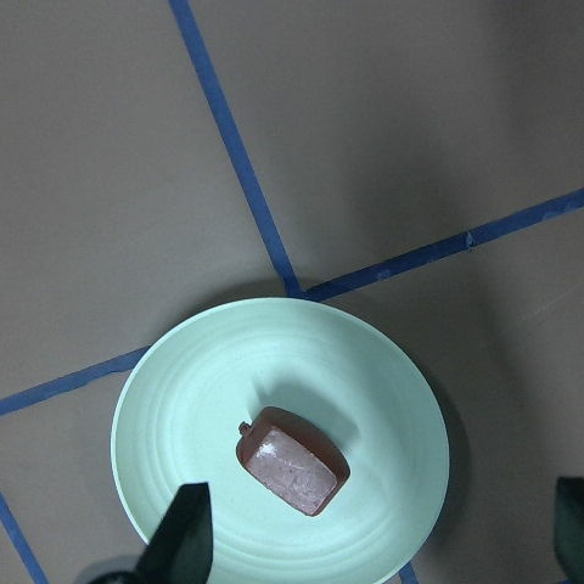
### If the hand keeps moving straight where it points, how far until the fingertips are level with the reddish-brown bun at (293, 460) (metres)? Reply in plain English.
The reddish-brown bun at (293, 460) lies ahead of the gripper tips, along the gripper axis, by 0.141 m.

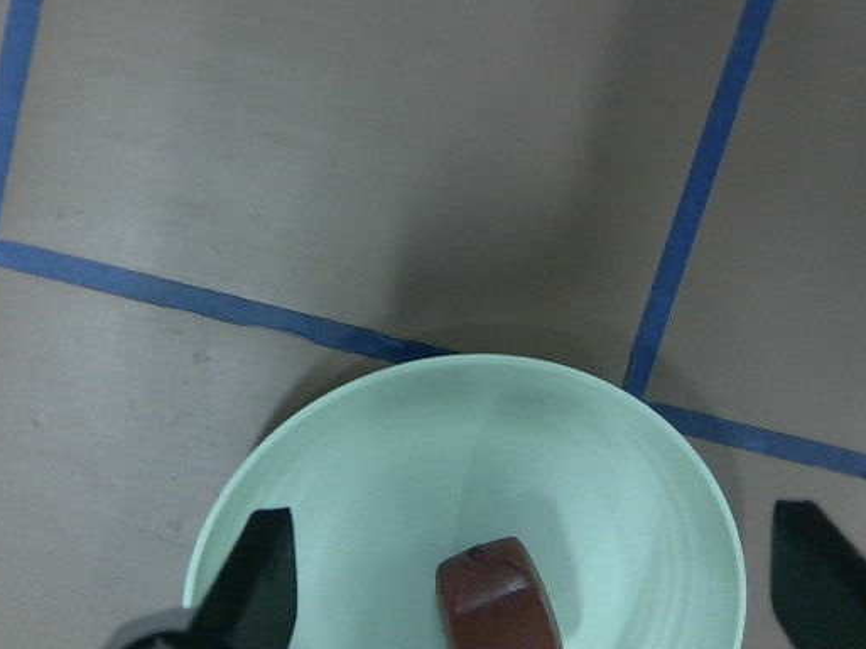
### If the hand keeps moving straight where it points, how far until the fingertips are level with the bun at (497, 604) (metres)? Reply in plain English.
The bun at (497, 604) lies ahead of the gripper tips, along the gripper axis, by 0.086 m.

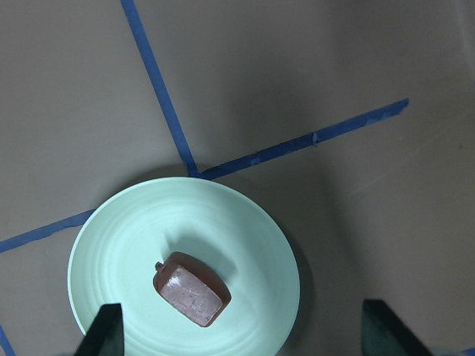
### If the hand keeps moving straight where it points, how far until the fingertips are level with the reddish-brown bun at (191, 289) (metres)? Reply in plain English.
The reddish-brown bun at (191, 289) lies ahead of the gripper tips, along the gripper axis, by 0.145 m.

